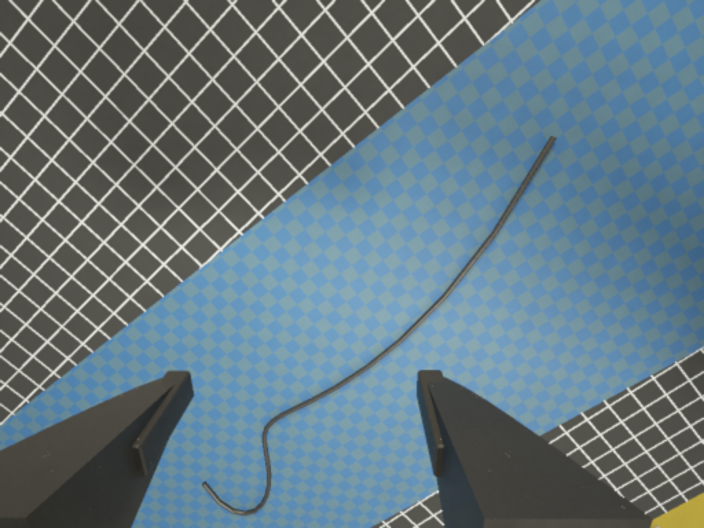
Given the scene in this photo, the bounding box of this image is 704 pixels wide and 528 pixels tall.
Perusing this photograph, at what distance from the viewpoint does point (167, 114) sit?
0.706 ft

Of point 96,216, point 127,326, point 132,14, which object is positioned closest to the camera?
point 132,14

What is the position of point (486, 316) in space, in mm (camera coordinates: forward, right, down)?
(247, 83, 33)

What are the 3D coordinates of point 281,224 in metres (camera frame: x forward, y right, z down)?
(0.232, -0.041, -0.023)

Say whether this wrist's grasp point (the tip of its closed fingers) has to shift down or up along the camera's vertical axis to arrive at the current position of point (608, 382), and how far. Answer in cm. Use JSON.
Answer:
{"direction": "down", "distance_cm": 3.9}

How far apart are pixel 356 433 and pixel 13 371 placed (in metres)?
0.23

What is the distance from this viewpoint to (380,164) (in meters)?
0.22

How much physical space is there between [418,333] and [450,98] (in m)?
0.14

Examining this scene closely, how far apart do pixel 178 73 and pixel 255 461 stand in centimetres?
25.4

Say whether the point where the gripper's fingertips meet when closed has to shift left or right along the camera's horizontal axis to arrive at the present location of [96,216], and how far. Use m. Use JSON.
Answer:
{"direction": "left", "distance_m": 0.134}

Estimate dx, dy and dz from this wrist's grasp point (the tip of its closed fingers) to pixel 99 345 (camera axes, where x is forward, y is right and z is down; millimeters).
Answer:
(131, -149, 15)

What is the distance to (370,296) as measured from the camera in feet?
0.80

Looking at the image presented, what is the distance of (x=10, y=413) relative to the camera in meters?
0.28

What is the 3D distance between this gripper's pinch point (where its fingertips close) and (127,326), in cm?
18.0

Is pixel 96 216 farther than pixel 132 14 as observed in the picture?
Yes

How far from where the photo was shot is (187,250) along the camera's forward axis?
239mm

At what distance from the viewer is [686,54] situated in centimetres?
20.1

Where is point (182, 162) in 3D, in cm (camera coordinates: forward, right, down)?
(22.3, -9.5, -5.7)

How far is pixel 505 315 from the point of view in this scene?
0.25 m

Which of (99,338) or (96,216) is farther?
(99,338)

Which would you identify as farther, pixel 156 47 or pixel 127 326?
pixel 127 326

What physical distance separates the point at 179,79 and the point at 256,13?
0.172 ft

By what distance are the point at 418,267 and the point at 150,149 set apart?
0.546 feet

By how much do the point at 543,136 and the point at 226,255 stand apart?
19.1 centimetres

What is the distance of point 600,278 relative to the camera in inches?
9.38

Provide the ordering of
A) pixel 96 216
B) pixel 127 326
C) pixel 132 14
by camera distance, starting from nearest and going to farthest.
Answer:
1. pixel 132 14
2. pixel 96 216
3. pixel 127 326

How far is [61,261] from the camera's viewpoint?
24.2cm
